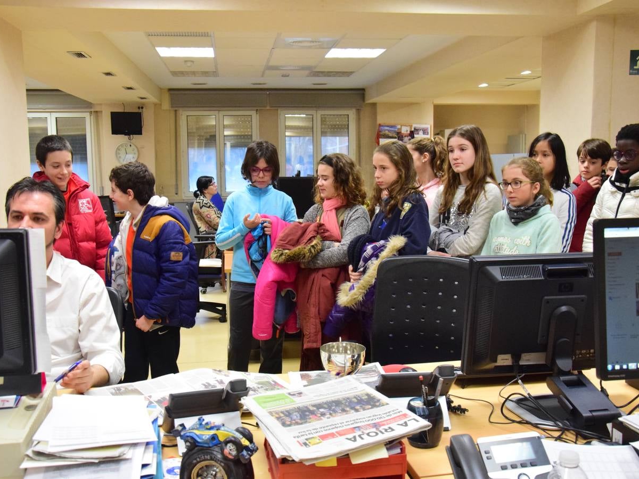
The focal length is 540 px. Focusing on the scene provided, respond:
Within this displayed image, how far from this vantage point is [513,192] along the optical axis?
246 cm

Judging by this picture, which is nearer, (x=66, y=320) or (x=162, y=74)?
(x=66, y=320)

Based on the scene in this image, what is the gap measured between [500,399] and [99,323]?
128 cm

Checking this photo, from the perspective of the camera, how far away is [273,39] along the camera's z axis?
633 centimetres

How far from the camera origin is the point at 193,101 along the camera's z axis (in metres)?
9.98

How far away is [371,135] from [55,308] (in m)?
9.17

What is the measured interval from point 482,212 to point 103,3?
3175mm

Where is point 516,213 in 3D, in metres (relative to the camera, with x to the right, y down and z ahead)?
(0.88, -0.12, 2.42)

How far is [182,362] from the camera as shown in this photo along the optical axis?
4.02m

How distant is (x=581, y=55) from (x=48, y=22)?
4.33 meters

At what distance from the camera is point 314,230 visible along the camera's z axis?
268 centimetres

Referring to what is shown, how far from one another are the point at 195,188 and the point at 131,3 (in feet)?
21.0

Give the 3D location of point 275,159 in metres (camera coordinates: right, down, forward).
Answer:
(-0.25, -0.45, 3.02)

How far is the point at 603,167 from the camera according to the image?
12.3ft

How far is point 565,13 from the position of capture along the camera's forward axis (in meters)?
4.28

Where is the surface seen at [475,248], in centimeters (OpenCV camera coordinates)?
(76, 5, 264)

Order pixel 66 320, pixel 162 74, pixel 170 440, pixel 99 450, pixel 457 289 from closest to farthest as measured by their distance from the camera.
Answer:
pixel 99 450 → pixel 170 440 → pixel 66 320 → pixel 457 289 → pixel 162 74

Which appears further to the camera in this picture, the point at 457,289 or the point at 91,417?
the point at 457,289

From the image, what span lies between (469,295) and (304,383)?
0.56 meters

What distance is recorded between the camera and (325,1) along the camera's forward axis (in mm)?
4169

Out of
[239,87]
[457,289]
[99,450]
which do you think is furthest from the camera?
[239,87]

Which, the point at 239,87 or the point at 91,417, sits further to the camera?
the point at 239,87

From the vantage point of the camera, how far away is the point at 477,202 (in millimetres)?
2718
